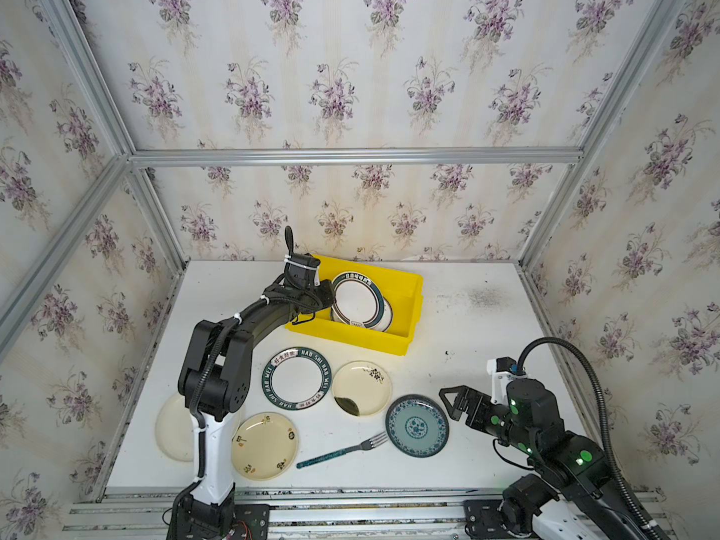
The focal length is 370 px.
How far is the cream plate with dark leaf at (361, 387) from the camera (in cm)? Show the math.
Edge pixels: (341, 367), (381, 407)
True size ≈ 14.7 cm
Apparent size = √((381 − 341)² + (407 − 367)²) = 57 px
Distance = focal length × true size ÷ apparent size = 370 × 14.7 ÷ 57 = 95.4 cm
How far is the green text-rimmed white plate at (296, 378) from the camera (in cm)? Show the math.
Edge pixels: (272, 402), (319, 355)
True size ≈ 17.1 cm
Apparent size = √((319 − 272)² + (402 − 355)²) = 66 px
Distance = focal length × true size ÷ apparent size = 370 × 17.1 ÷ 66 = 95.9 cm
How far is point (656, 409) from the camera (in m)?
0.788
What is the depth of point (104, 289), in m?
0.909
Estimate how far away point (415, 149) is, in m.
1.019
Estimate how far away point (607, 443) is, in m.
0.502
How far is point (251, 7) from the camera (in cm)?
78.9
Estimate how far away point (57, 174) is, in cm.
75.2
